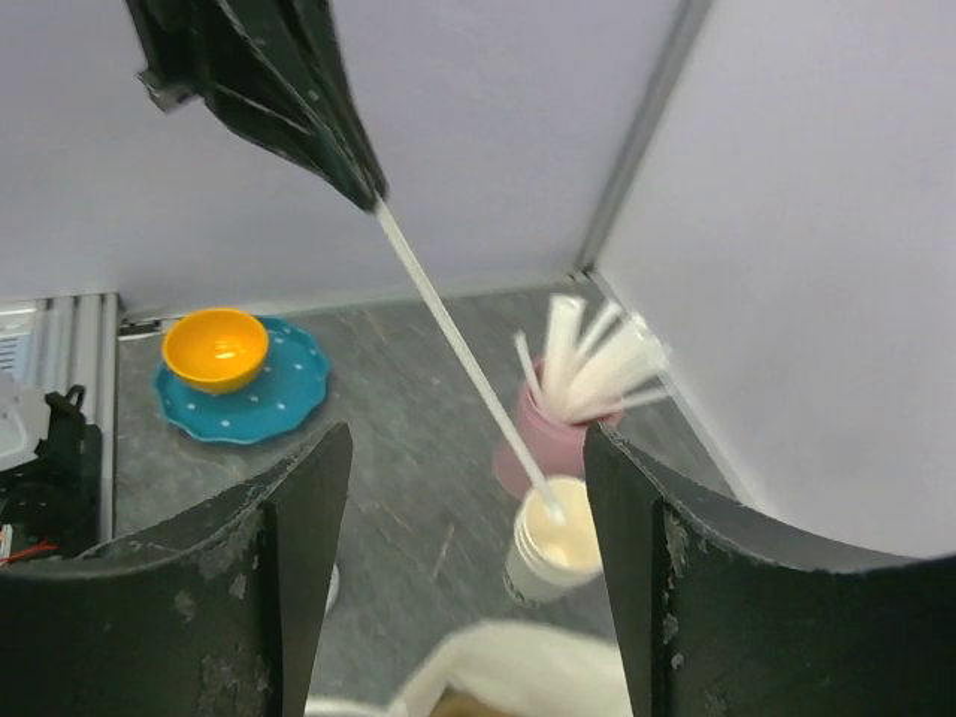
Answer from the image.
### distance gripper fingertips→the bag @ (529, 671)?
12.6 in.

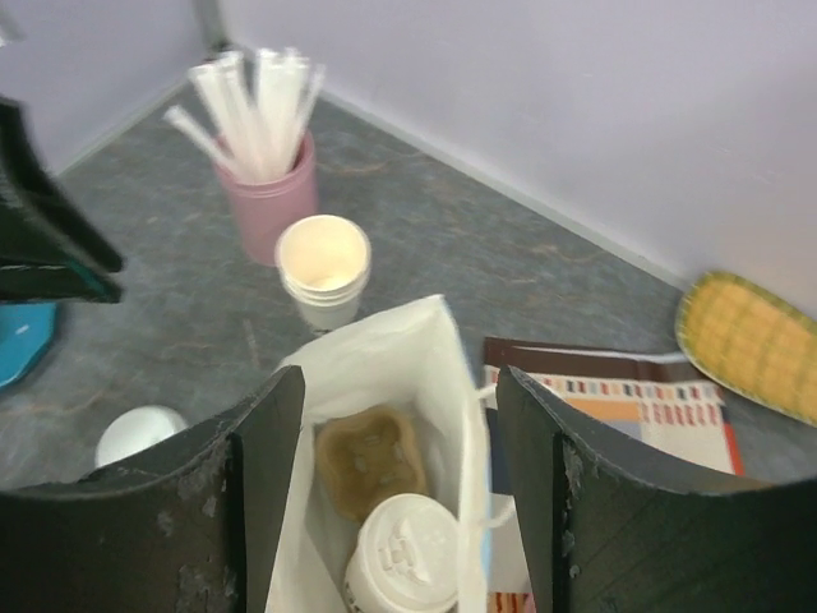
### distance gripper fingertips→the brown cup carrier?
15.8 in.

